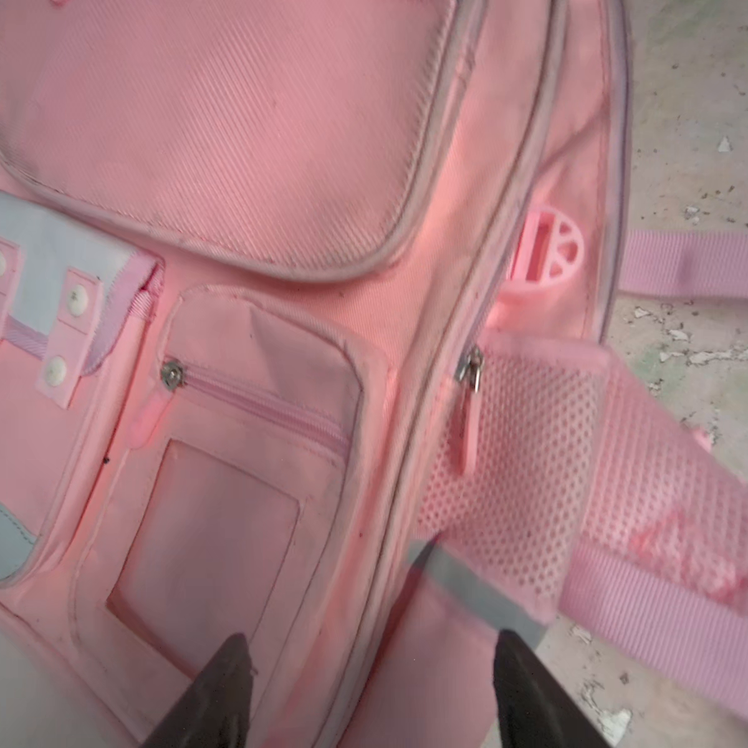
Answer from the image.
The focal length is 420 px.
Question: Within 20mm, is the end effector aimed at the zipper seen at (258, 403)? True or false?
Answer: False

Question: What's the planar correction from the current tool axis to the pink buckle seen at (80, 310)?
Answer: Left 127mm, up 40mm

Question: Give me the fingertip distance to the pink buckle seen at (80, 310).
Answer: 184mm

